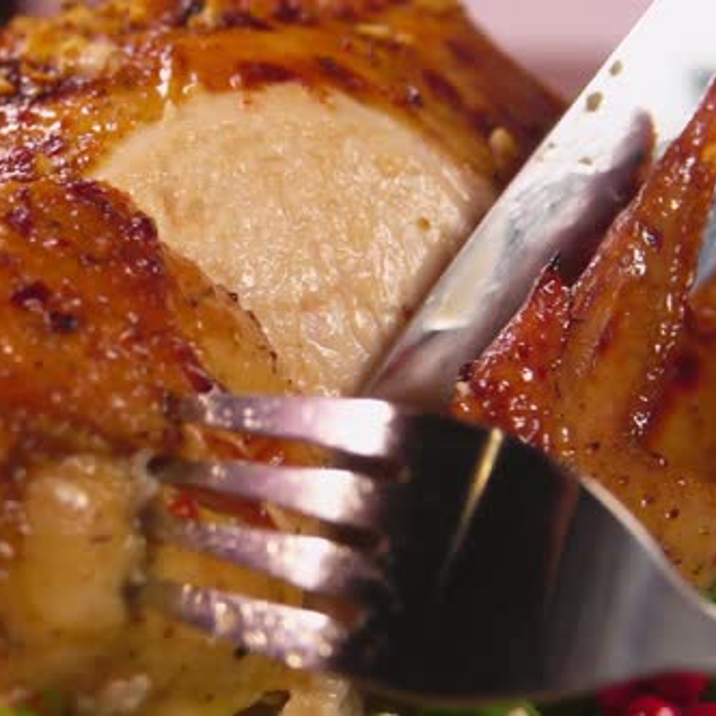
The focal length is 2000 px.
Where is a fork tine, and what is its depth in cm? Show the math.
Location: (281, 488)
Edges: (147, 464), (387, 490)
Span in pixels = √((387 − 147)² + (490 − 464)²) = 241 px
Physical span ≈ 3.2 cm
Depth = focal length × physical span ÷ span in pixels = 2000 × 3.2 ÷ 241 = 26.6 cm
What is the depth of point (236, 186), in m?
0.332
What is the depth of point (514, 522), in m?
0.256
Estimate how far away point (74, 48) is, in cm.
35.4
